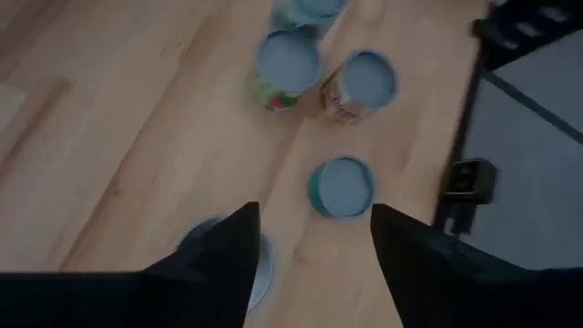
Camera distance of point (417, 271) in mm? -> ~74mm
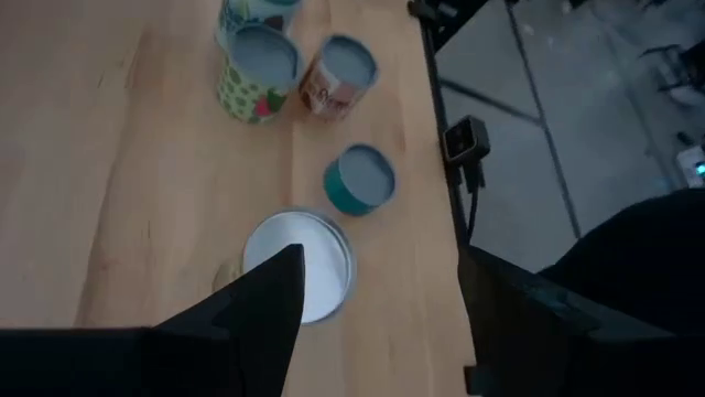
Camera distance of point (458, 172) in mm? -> ~435mm
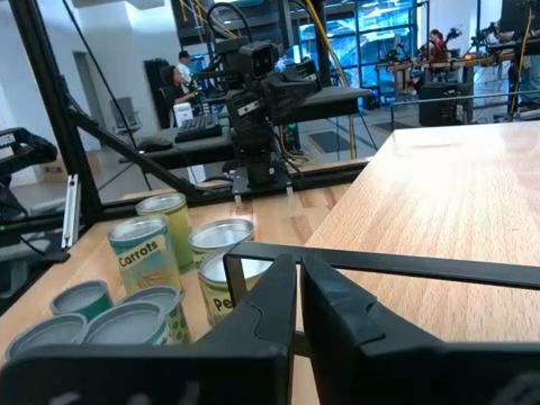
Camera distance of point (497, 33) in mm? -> ~4456mm
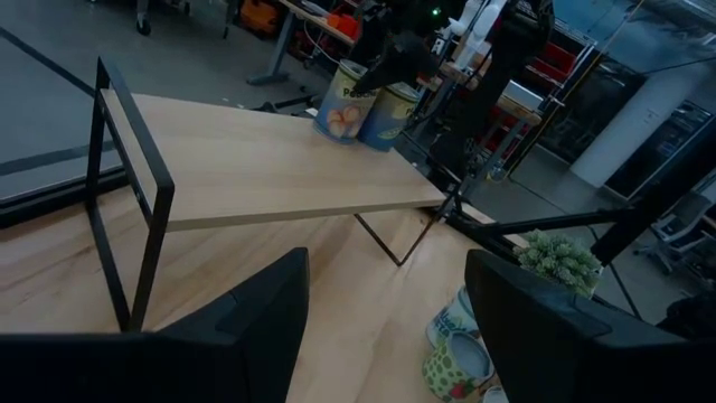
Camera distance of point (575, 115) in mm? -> ~4901mm
